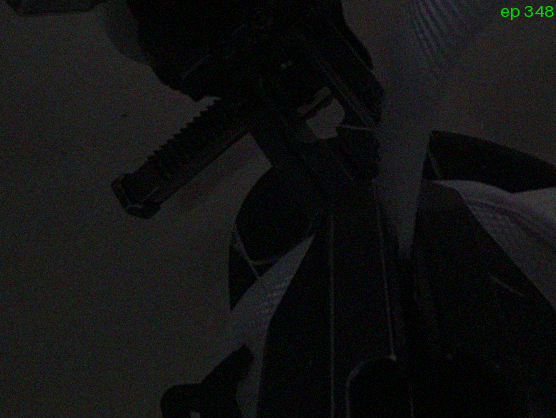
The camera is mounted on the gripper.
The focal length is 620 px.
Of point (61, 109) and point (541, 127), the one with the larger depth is point (61, 109).
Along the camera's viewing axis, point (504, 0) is 0.060 m out.
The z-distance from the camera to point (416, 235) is 0.076 m.
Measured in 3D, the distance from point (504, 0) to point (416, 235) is 0.030 m.
